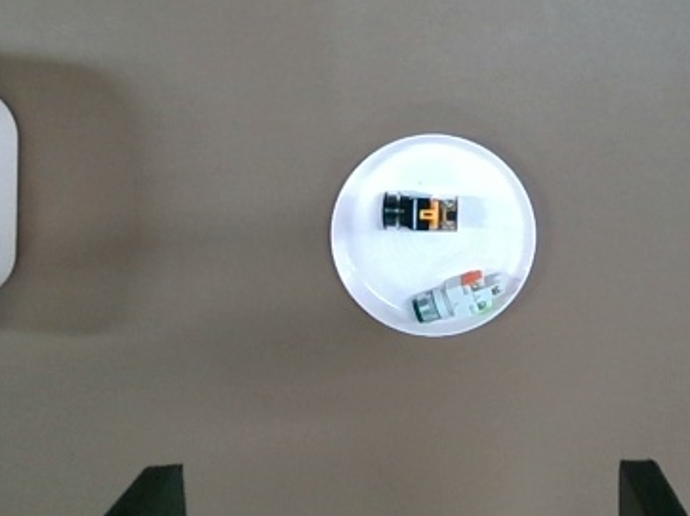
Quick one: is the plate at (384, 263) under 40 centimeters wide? yes
